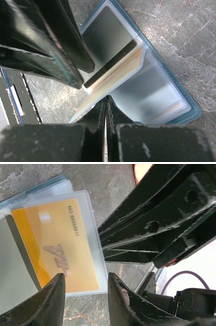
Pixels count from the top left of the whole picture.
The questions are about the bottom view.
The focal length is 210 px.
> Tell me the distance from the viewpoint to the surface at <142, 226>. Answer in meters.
0.160
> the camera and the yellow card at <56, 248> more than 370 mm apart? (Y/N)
N
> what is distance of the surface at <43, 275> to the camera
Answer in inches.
7.0
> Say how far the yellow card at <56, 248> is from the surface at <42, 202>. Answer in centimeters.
3.7
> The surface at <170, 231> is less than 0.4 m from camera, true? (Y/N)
Y
